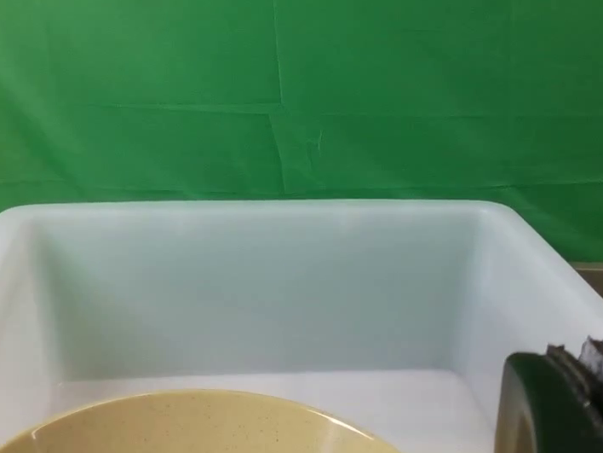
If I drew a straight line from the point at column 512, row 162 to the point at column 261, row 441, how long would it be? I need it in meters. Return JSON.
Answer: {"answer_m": 0.358}
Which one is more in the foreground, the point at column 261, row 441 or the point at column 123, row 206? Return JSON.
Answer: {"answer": "point at column 261, row 441"}
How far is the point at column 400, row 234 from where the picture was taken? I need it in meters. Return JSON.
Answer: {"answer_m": 0.638}
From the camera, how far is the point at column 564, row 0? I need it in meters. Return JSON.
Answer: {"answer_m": 0.620}
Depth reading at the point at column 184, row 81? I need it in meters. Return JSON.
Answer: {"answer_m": 0.633}
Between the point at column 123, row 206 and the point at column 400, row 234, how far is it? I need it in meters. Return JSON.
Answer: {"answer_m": 0.229}
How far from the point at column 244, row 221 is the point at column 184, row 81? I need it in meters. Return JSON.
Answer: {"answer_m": 0.127}
